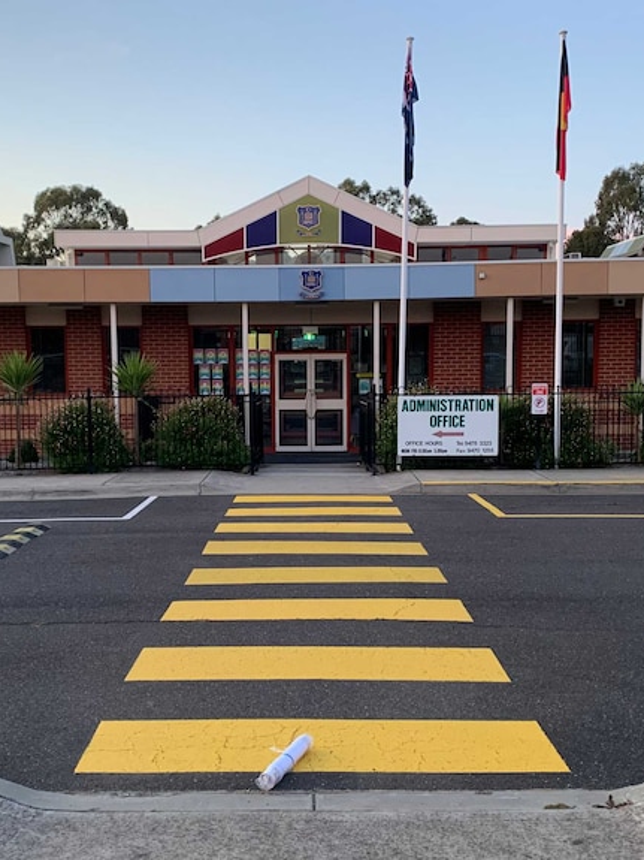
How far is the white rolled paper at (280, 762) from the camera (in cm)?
409.4
